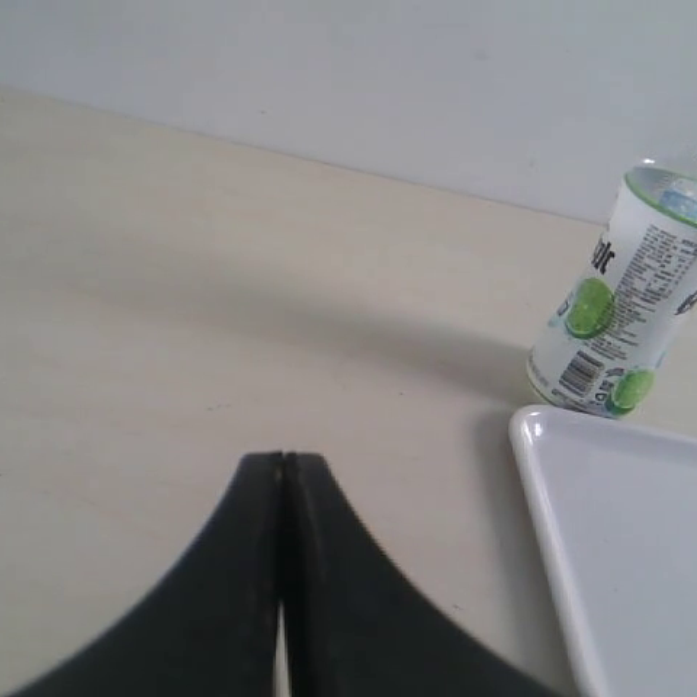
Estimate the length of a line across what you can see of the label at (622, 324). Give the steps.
True span ≈ 13.3 cm
Endpoints: (577, 408), (690, 200)
Span in pixels = √((690 − 577)² + (408 − 200)²) = 237 px
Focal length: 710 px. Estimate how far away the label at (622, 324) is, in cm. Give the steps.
Depth = focal length × true span / span in pixels = 710 × 13.3 / 237 = 39.8 cm
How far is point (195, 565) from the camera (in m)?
0.08
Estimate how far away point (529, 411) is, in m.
0.41
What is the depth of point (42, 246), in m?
0.45
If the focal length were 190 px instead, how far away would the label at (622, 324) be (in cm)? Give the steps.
Depth = focal length × true span / span in pixels = 190 × 13.3 / 237 = 10.7 cm
